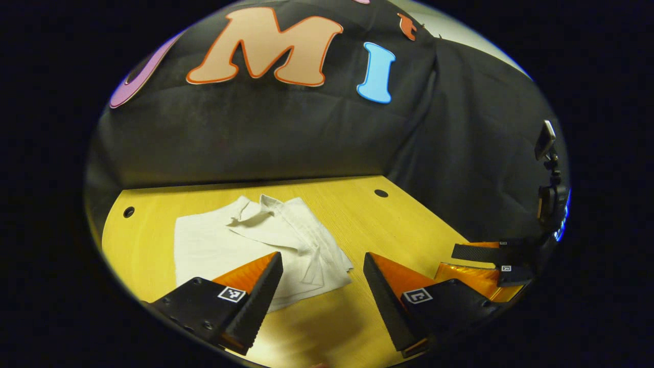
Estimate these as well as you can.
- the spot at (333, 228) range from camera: 31.8 centimetres.
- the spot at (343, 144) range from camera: 42.2 centimetres.
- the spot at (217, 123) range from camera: 24.5 centimetres.
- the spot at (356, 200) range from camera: 43.4 centimetres.
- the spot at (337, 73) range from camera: 27.8 centimetres.
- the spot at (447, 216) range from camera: 56.3 centimetres.
